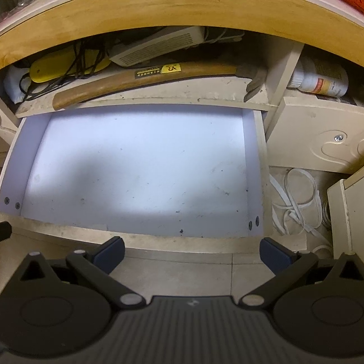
**From where this photo was taken, how far away is the white bottle at [321, 78]? In centimetres, please. Reply in plain English.**
Along the camera's viewing axis, the white bottle at [321, 78] is 22.9 cm out.

**What's the depth to the drawer at [330, 140]? In centimetres, please. Reply in plain English.**
The z-distance from the camera to the drawer at [330, 140] is 26.4 cm.

**Which has more distance from the camera: the wooden-handled hammer at [142, 80] or the point at [76, 139]? Reply in plain English.**
From the camera's viewpoint, the farther of the point at [76, 139] and the wooden-handled hammer at [142, 80] is the point at [76, 139].

**How far into the scene is the point at [175, 291], counting from the camera? In centimetres, please. Reply in plain English.**
The estimated depth of the point at [175, 291] from the camera is 34.2 cm.

**distance camera the point at [252, 230]
In centimetres, please. Reply in plain English.**
Relative to the camera, the point at [252, 230] sits at a depth of 26.4 cm.

